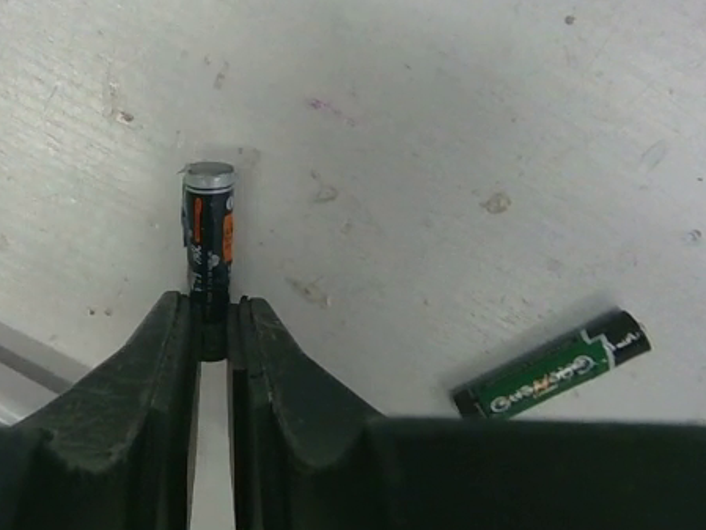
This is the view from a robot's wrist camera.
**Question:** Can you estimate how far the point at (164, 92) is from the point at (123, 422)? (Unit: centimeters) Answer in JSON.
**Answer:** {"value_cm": 8.1}

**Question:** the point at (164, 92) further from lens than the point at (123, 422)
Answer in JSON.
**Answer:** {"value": true}

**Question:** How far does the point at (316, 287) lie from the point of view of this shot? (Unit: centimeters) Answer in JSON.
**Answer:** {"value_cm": 15.6}

